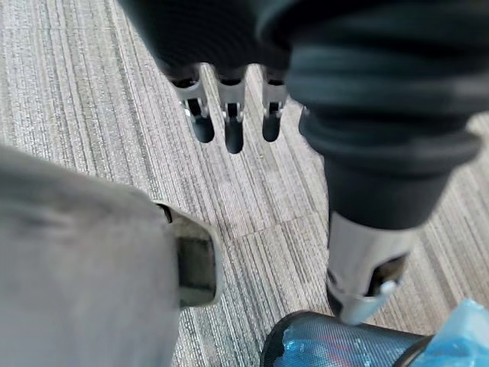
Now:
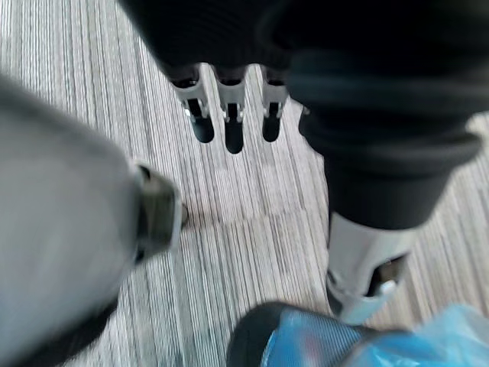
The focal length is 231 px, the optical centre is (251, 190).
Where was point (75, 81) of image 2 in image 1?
[66, 116]
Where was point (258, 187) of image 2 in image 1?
[264, 195]
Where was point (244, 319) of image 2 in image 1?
[269, 336]
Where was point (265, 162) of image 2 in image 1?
[268, 168]
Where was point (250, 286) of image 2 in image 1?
[272, 301]
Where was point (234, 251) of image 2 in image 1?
[250, 267]
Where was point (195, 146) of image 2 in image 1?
[195, 164]
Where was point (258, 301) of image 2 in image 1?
[283, 316]
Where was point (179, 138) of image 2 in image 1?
[177, 158]
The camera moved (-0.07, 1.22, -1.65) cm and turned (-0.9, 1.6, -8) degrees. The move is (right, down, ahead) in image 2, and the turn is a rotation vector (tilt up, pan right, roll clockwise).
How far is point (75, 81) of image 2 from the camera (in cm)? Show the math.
Match in image 1: (66, 116)
Lens distortion: small
Without the rotation = (66, 116) rotated by (0.9, -1.6, 8) degrees = (67, 84)
Disparity in x = 67 - 75 = -8 px, too small to triangulate
Depth by eye: about 37.3 cm
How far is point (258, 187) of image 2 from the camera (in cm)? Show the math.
Match in image 1: (264, 195)
Lens distortion: small
Without the rotation = (264, 195) rotated by (0.9, -1.6, 8) degrees = (257, 193)
Disparity in y = 193 - 187 = 6 px, too small to triangulate
Depth by eye: about 47.4 cm
